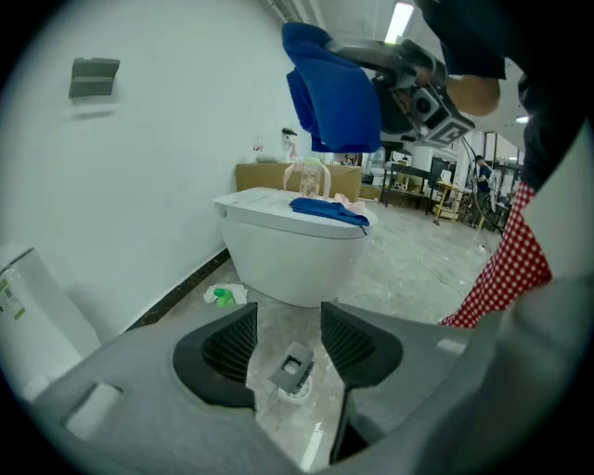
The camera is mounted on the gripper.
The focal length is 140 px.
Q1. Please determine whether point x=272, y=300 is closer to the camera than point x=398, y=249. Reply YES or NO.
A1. YES.

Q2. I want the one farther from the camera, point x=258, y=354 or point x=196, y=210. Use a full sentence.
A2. In this photo, of point x=258, y=354 and point x=196, y=210, the more distant one is point x=196, y=210.

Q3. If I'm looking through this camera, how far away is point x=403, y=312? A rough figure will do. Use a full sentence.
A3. Looking through the camera, point x=403, y=312 is about 58 cm away.

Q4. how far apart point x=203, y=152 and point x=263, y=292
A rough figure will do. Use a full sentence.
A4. The real-world distance between point x=203, y=152 and point x=263, y=292 is approximately 86 cm.

